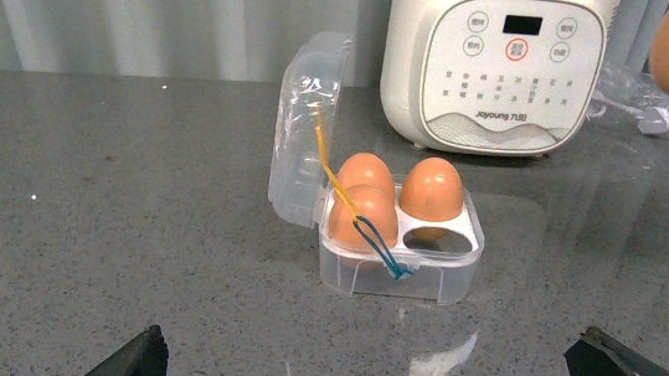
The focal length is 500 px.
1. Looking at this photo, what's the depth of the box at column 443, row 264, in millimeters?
288 mm
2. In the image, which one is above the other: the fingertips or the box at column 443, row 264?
the box at column 443, row 264
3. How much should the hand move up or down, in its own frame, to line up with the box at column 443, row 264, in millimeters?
87 mm down
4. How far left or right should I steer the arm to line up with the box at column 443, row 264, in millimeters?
61 mm right
